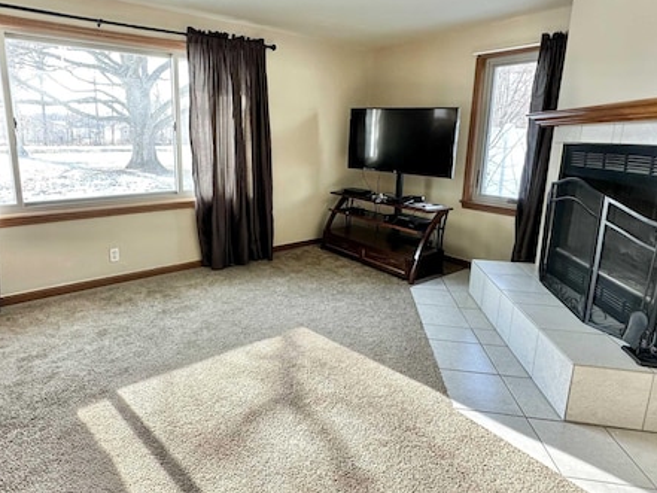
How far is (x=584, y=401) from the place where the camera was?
6.54 ft

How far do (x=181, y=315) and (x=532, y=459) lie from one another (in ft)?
6.98

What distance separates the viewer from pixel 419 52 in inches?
158

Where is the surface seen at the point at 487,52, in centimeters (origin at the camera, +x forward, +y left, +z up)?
(348, -140, 174)

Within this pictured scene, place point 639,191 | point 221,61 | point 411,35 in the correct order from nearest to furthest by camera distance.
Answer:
point 639,191 → point 221,61 → point 411,35

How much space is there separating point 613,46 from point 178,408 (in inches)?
122

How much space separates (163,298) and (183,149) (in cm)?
132

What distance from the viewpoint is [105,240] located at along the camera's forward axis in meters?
3.02

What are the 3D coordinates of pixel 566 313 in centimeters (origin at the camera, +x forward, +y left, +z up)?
(244, -132, -36)

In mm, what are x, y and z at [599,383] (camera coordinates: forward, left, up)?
(1970, -1184, -589)

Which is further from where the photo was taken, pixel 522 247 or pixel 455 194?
pixel 455 194

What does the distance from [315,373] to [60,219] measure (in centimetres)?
221

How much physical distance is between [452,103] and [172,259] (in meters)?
3.09

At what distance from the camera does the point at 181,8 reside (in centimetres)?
288

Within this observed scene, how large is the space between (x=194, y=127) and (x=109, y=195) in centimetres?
91

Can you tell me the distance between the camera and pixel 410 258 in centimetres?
365

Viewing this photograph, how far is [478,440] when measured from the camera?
1.84 m

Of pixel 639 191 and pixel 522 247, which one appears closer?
pixel 639 191

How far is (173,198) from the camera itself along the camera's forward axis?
3.35 metres

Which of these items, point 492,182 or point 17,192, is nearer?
point 17,192

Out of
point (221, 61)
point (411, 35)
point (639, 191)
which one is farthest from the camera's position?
point (411, 35)

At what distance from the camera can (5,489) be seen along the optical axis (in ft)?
4.52

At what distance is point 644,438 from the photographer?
196 cm
